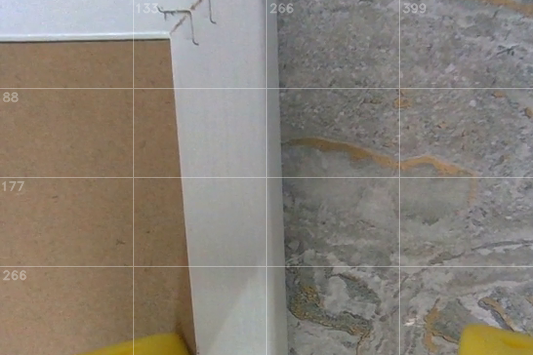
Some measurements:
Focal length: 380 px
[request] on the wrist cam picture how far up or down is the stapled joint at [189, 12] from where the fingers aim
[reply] The tool-frame vertical offset from the gripper line to the stapled joint at [189, 12] comes out to 7.4 centimeters up.
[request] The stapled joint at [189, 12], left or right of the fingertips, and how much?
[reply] The left-right offset of the stapled joint at [189, 12] with respect to the end effector is 2.8 centimeters to the left.
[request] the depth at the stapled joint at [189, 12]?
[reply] The estimated depth of the stapled joint at [189, 12] from the camera is 8.3 centimeters.
